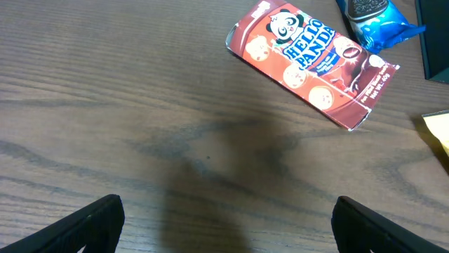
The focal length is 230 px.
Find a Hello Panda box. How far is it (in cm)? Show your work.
Position in the image: (312, 62)
Edge pixels: (245, 16), (377, 100)
Size in pixels = sqrt((377 - 245)^2 + (100 - 16)^2) = 156 px
Actual size ≈ 13.7 cm
Depth = focal length * actual size / size in pixels = 230 * 13.7 / 156 = 20.2 cm
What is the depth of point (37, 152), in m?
0.20
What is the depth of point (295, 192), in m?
0.20
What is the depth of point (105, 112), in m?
0.21
